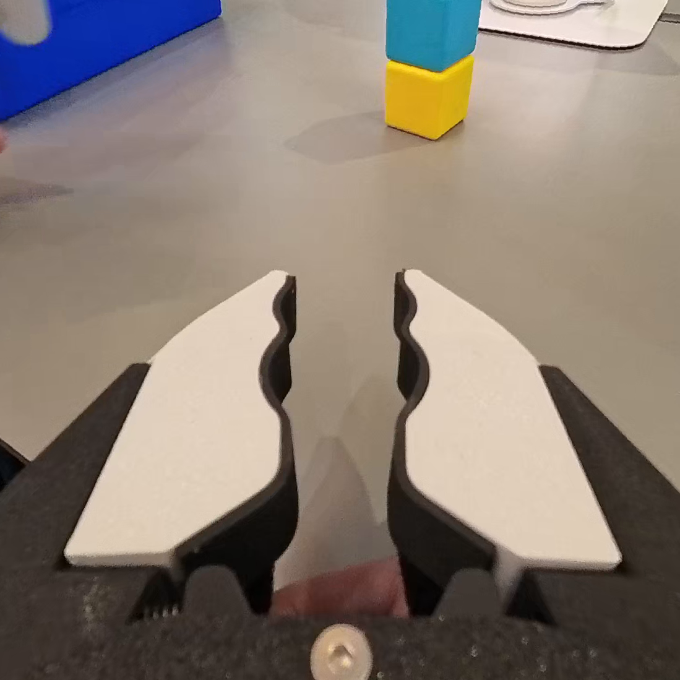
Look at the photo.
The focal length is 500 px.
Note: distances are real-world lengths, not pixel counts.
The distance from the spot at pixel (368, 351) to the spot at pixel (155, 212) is 15.5 cm.
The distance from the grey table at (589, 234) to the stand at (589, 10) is 35.2 cm.
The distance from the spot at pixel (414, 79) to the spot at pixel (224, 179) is 13.0 cm.
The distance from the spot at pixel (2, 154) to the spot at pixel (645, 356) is 39.4 cm.
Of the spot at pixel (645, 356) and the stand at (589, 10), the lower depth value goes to the spot at pixel (645, 356).
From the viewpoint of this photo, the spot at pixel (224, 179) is 29.7 cm away.
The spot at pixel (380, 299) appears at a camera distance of 22.6 cm.
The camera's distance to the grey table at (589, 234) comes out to 24.9 cm.
